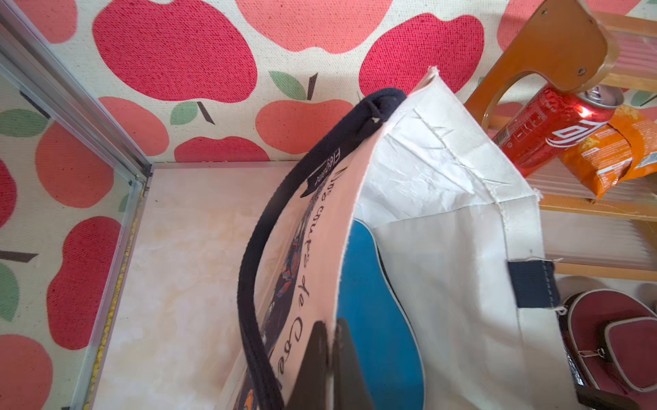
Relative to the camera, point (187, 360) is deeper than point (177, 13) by 2.3 inches.
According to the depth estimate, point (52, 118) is 12.3 inches from the camera.
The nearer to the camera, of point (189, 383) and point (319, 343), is point (319, 343).
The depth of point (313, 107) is 15.3 inches.
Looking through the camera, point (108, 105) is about 13.6 inches away.
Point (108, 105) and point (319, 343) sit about 17.9 inches from each other.
